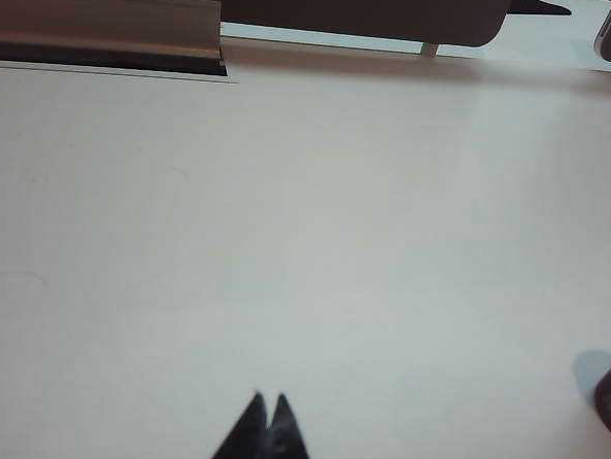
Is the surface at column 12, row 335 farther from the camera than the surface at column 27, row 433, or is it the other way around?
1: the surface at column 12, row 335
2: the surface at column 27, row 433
1
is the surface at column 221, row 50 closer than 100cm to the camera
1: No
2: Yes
2
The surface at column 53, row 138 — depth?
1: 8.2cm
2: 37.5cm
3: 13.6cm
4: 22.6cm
2
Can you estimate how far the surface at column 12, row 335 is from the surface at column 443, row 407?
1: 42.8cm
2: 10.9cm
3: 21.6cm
3
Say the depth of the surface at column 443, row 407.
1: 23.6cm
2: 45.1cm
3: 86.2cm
1
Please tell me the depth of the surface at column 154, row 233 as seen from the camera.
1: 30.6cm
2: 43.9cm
1
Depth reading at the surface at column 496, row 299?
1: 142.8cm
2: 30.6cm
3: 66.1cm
2
